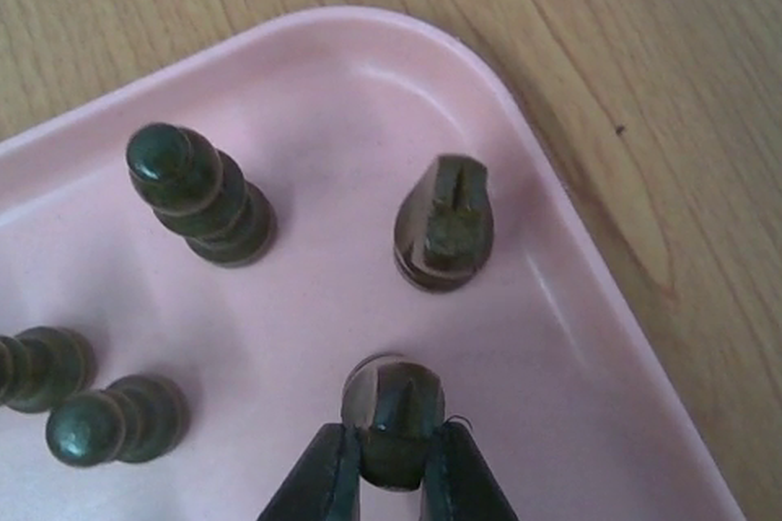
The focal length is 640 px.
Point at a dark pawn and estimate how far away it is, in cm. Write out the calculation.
Location: (194, 186)
Endpoints: (163, 225), (234, 163)
Span in the image = √((234 − 163)² + (225 − 163)²) = 94 px
Physical span ≈ 1.4 cm
Distance from the camera = focal length × physical span / span in the image = 640 × 1.4 / 94 = 9.5 cm
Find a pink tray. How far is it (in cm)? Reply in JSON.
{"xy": [334, 103], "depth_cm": 12.6}
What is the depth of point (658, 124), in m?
0.13
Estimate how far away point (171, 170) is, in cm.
8.3
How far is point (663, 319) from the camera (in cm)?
11.8
